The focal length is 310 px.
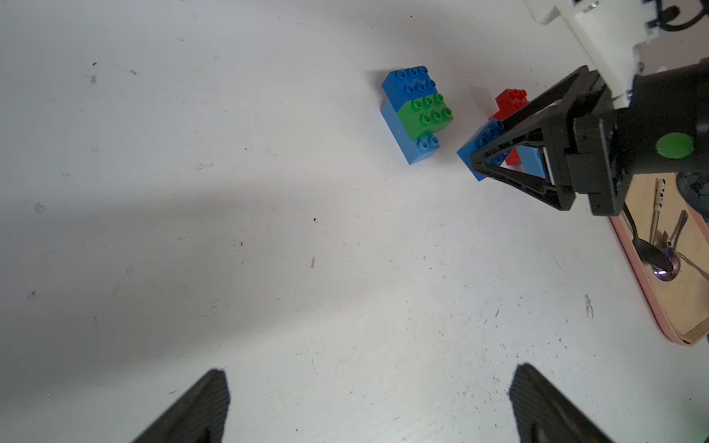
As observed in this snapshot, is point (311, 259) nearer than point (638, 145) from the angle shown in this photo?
No

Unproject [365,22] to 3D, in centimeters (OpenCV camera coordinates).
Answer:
(1.4, -22.1, 35.9)

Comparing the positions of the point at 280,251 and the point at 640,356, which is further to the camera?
the point at 640,356

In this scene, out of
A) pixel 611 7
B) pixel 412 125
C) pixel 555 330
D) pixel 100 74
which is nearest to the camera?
pixel 611 7

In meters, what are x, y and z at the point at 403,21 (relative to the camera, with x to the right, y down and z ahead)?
(0.065, -0.243, 0.389)

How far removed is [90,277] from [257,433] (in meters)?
0.133

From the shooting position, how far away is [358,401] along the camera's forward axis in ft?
0.760

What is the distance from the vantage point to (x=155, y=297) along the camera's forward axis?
0.203 m

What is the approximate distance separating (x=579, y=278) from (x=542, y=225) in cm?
7.3

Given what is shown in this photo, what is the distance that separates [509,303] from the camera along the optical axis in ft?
1.032

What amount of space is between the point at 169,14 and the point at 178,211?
16.7cm

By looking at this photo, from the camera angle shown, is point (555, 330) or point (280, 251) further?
point (555, 330)

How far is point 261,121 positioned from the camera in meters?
0.267

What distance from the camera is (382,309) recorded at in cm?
26.0

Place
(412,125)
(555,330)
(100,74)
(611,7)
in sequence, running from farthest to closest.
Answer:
(555,330) > (412,125) > (100,74) > (611,7)

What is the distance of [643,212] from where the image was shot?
1.543 feet

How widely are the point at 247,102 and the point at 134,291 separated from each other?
0.157 metres

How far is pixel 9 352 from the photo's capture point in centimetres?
17.2

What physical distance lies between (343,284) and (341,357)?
0.050m

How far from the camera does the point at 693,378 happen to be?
0.400 metres

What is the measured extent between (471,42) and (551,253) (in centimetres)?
29.6

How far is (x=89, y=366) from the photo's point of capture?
7.17 inches

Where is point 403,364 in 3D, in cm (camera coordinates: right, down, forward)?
(4.0, 10.5, 25.2)
